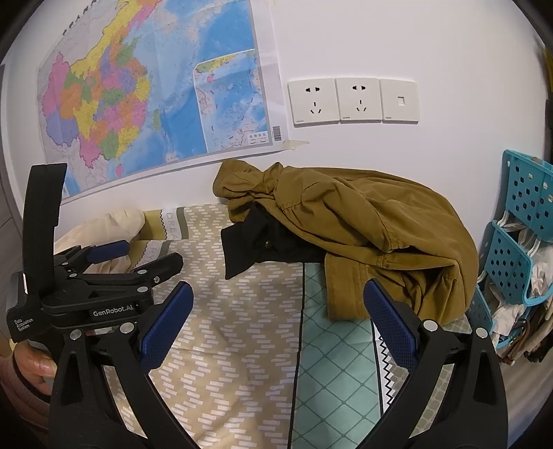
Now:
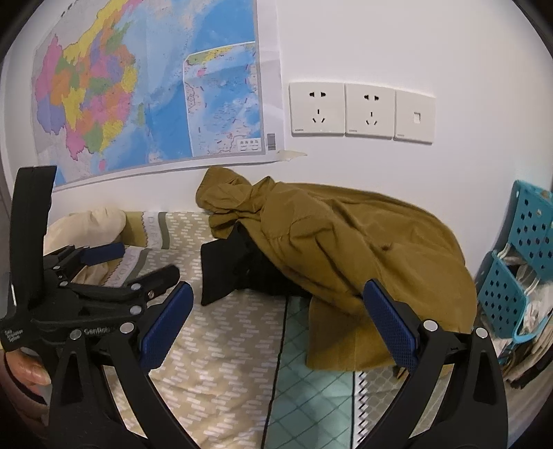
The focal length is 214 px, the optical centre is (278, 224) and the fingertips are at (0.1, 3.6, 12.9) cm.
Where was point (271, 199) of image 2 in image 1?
[282, 178]
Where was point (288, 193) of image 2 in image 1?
[296, 171]
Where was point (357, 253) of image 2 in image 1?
[360, 206]
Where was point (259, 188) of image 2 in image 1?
[270, 173]
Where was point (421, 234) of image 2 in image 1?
[417, 200]
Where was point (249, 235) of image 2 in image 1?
[266, 210]
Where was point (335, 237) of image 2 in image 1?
[339, 196]
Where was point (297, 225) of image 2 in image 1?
[307, 191]
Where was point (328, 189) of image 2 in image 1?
[331, 170]
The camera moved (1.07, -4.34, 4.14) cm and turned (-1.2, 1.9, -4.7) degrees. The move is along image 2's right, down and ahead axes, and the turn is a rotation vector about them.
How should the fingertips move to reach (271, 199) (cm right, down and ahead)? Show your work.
Same point in image 1: (282, 178)
Lens distortion: too large to triangulate
Estimated depth ≈ 27.7 cm
Right of the camera = (x − centre x) × depth ÷ focal length = (271 − 278) × 27.7 ÷ 214 = -0.9 cm
Down from the camera = (y − centre y) × depth ÷ focal length = (199 − 224) × 27.7 ÷ 214 = -3.2 cm
From the fingertips = (right, down, depth) − fingertips = (-0.9, -3.2, 27.7) − (0.1, 3.6, 12.9) = (-1.0, -6.8, 14.8) cm
Between the fingers? no
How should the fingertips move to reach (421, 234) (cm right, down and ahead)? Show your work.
Same point in image 1: (417, 200)
Lens distortion: too large to triangulate
Estimated depth ≈ 26.5 cm
Right of the camera ≈ 21.1 cm
Down from the camera ≈ 1.5 cm
From the fingertips = (right, down, depth) − fingertips = (21.1, 1.5, 26.5) − (0.1, 3.6, 12.9) = (21.0, -2.1, 13.6) cm
Between the fingers? no
